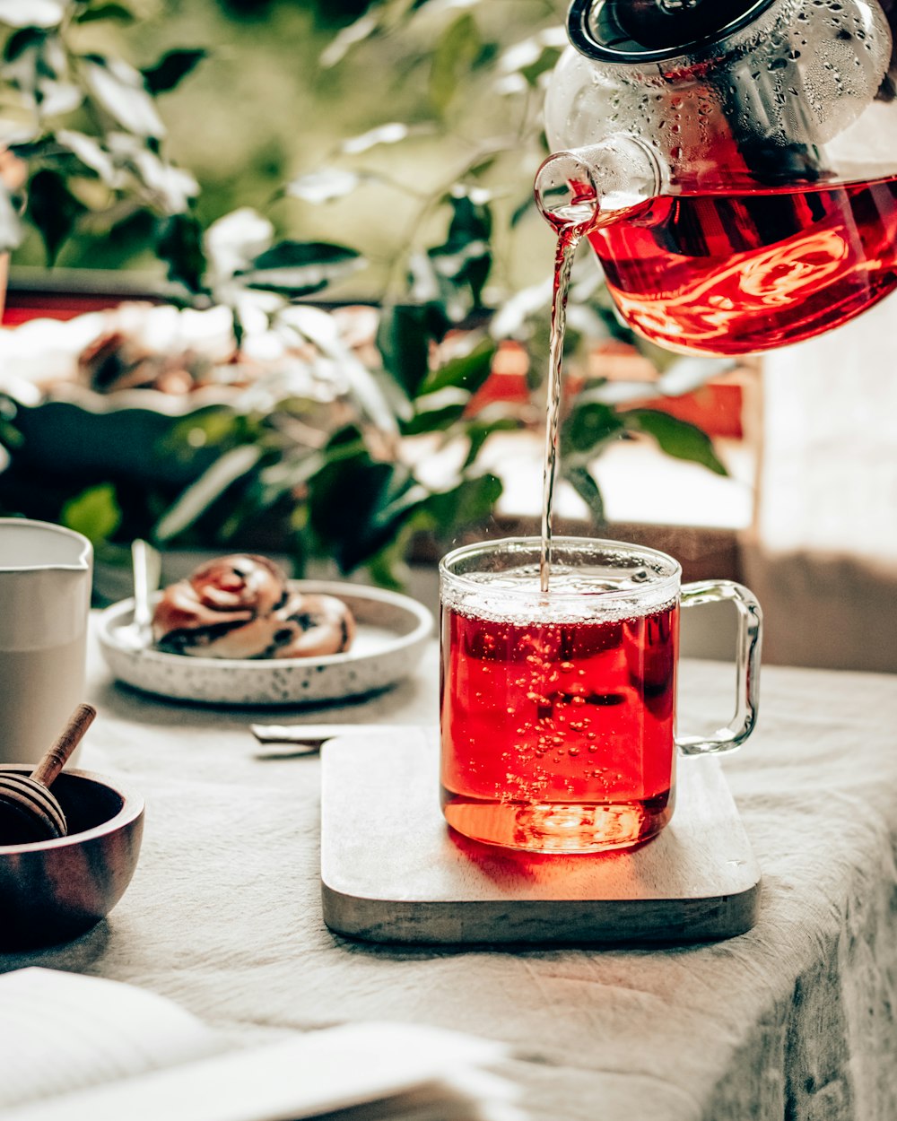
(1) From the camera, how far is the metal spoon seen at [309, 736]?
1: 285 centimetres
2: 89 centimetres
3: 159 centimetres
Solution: 2: 89 centimetres
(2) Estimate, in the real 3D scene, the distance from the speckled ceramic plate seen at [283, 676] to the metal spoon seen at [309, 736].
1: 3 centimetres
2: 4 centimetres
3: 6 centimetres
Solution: 3: 6 centimetres
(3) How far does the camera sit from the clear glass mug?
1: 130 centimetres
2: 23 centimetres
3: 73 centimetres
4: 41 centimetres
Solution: 3: 73 centimetres
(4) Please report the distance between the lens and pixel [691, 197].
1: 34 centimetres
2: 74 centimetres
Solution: 2: 74 centimetres
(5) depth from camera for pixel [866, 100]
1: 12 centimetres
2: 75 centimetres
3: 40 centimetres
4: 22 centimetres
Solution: 2: 75 centimetres
